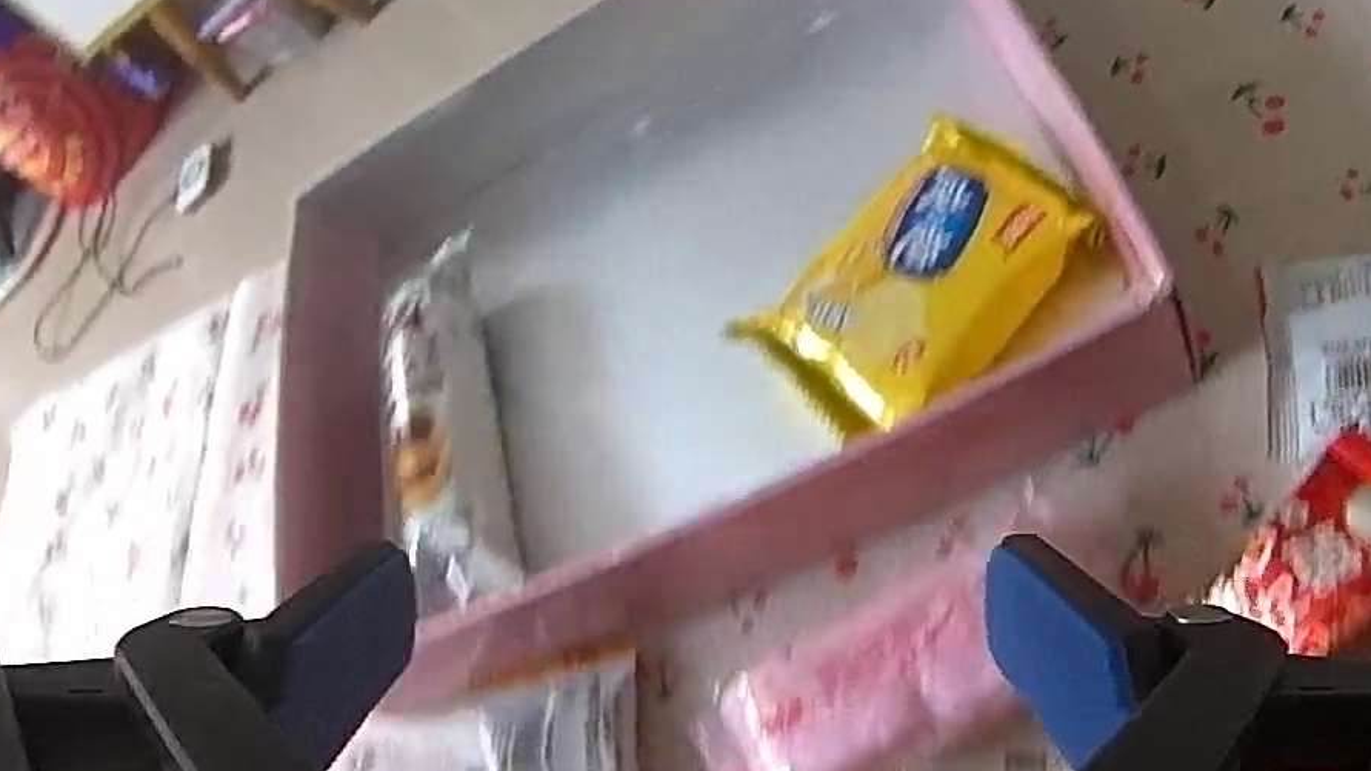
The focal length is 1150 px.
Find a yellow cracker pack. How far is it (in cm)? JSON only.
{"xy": [908, 307], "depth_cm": 27.8}
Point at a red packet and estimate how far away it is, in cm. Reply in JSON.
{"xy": [1360, 550], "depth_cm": 19.2}
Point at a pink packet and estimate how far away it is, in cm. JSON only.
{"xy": [899, 682], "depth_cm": 22.9}
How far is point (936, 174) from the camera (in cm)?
29.4
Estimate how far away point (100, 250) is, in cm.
140.7
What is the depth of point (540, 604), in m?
0.267
